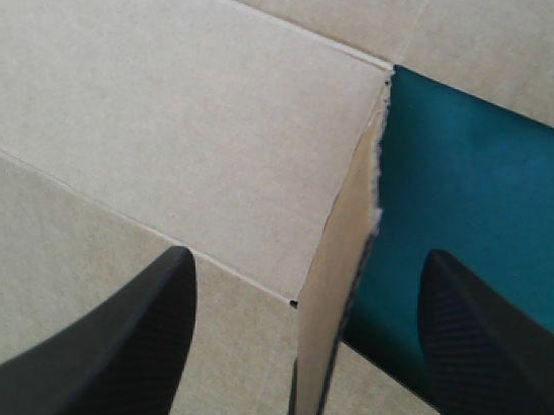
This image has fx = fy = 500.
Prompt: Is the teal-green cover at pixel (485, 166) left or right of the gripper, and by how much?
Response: Something like 0.058 m to the right.

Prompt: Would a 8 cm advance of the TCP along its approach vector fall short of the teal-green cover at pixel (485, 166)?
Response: nope

